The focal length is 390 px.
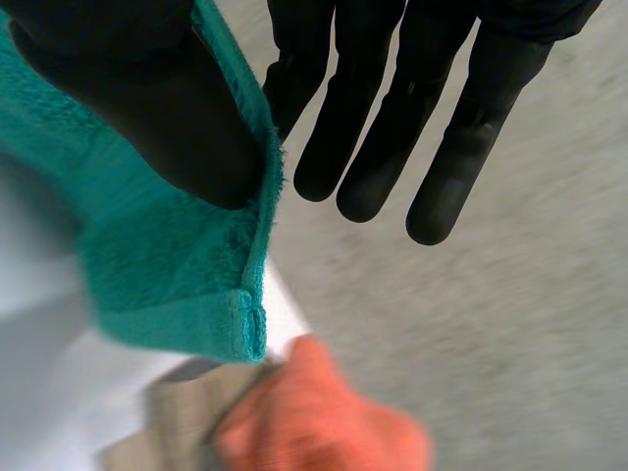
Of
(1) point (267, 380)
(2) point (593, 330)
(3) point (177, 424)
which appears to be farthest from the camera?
(2) point (593, 330)

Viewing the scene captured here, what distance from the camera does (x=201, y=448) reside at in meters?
0.295

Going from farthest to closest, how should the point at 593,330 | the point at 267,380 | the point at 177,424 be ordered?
the point at 593,330 → the point at 267,380 → the point at 177,424

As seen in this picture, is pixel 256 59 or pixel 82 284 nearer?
pixel 82 284

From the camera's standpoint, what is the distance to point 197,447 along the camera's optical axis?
29.5 cm

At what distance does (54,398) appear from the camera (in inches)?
10.89

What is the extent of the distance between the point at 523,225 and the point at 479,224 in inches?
2.58

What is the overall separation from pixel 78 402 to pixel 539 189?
63.9 cm

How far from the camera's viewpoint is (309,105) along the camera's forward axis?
0.656 m

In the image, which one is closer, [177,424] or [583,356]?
[177,424]

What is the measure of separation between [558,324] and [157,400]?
0.607 m

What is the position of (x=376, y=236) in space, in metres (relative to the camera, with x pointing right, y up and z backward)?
(0.113, -0.008, -0.665)

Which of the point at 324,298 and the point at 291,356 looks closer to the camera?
the point at 291,356

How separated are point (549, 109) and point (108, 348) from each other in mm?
649

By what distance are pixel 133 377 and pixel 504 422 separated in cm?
62.2

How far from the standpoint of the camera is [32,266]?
1.018ft

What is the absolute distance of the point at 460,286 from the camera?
64.5 centimetres

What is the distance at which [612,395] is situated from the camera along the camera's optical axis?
2.016 ft

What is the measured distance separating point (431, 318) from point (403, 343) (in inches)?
2.68

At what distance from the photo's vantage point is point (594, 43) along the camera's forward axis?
1.789 ft

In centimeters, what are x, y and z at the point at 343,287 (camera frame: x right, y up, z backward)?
(5.9, -10.0, -69.5)

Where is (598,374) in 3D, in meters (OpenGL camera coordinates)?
(0.462, -0.228, -0.615)

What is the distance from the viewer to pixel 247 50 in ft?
2.185
